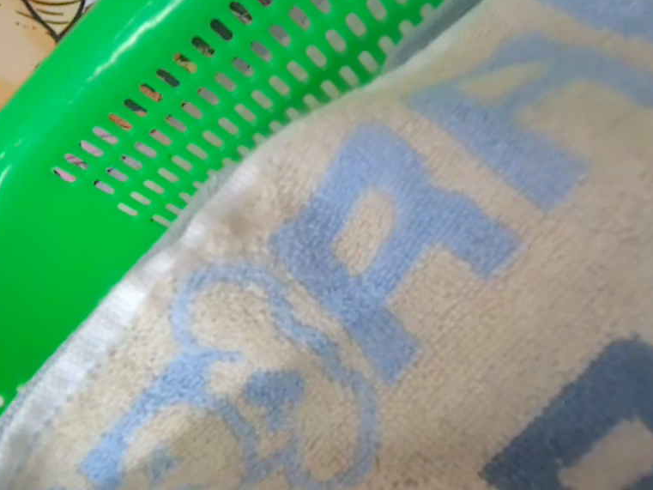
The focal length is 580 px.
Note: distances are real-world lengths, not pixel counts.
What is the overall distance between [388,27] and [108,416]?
0.405 feet

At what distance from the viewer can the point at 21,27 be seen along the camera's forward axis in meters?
0.27

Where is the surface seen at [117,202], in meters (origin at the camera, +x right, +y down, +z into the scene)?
(-0.072, -0.012, 0.209)

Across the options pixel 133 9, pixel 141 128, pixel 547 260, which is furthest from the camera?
pixel 141 128

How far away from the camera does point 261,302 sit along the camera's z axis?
11.4 cm

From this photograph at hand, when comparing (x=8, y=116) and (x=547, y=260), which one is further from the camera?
(x=8, y=116)

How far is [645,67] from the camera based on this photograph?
11.2 centimetres

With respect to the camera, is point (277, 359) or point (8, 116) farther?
point (8, 116)

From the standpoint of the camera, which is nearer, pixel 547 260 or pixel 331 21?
pixel 547 260

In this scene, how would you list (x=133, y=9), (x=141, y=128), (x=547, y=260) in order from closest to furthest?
1. (x=547, y=260)
2. (x=133, y=9)
3. (x=141, y=128)

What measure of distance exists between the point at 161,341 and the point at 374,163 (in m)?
0.05

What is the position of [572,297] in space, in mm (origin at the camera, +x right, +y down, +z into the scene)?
(43, 9, 97)

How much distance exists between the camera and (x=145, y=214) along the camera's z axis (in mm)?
215

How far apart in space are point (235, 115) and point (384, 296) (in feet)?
0.33

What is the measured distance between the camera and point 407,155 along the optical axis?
114 millimetres

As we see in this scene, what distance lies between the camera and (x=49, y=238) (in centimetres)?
20.3

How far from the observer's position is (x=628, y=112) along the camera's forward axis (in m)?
0.11

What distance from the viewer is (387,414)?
9.9cm

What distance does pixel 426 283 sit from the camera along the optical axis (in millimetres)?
106

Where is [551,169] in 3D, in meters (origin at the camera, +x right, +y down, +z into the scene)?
(0.041, -0.012, 0.104)

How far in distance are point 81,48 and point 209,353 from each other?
10.4 cm

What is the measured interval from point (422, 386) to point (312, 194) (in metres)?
0.04

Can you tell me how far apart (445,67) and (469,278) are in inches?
1.90
